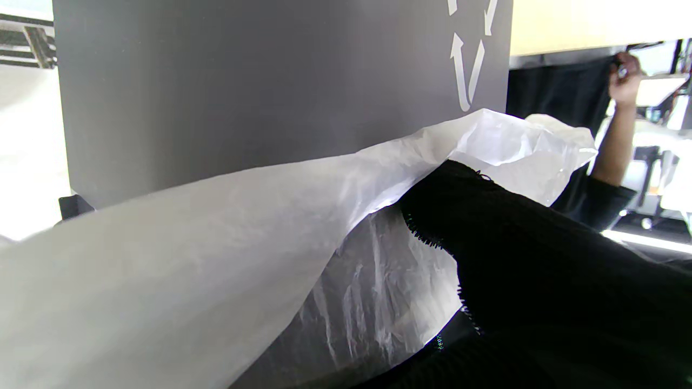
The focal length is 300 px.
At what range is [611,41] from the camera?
616 millimetres

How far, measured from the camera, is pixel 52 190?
280mm

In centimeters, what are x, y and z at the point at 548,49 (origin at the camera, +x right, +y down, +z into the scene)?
(50.8, -34.9, 69.8)

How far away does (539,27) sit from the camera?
0.563 m

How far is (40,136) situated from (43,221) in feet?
0.262

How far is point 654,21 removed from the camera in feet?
1.637

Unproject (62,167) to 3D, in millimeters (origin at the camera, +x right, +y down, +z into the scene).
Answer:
(-268, -28, 286)

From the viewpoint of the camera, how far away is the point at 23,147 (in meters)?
0.266

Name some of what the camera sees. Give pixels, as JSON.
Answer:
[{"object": "white film", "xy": [216, 227]}, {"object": "bin", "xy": [244, 81]}]

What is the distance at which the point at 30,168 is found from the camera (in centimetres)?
26.9

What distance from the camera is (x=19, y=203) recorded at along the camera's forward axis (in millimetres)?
263

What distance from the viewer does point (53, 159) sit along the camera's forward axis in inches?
11.07
